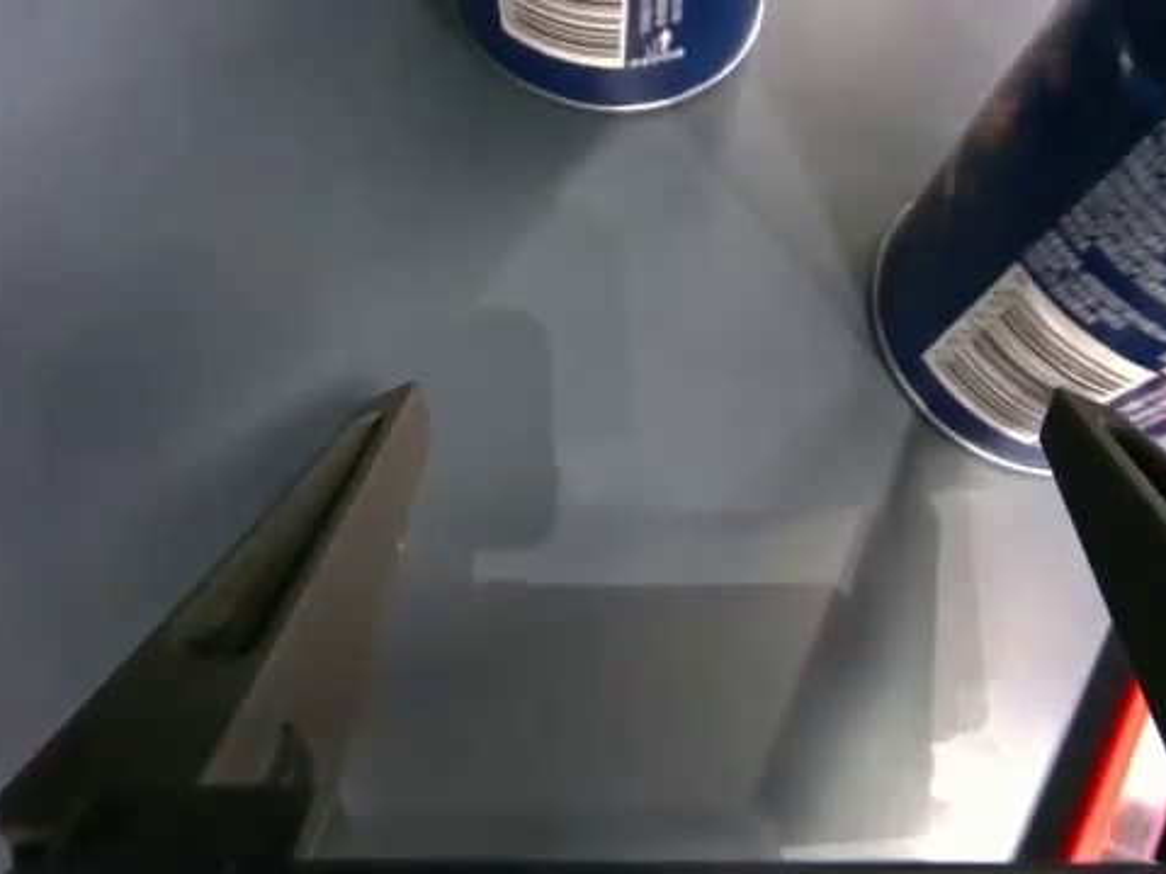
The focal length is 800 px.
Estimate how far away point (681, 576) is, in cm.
14.3
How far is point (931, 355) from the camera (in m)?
0.143
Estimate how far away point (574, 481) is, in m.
0.146
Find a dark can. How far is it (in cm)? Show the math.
Position in the image: (620, 57)
Edge pixels: (487, 55), (744, 55)
Span in the image = 744 - 487 = 257 px
True span: about 5.4 cm
Distance = focal length * true span / span in the image = 800 * 5.4 / 257 = 16.8 cm
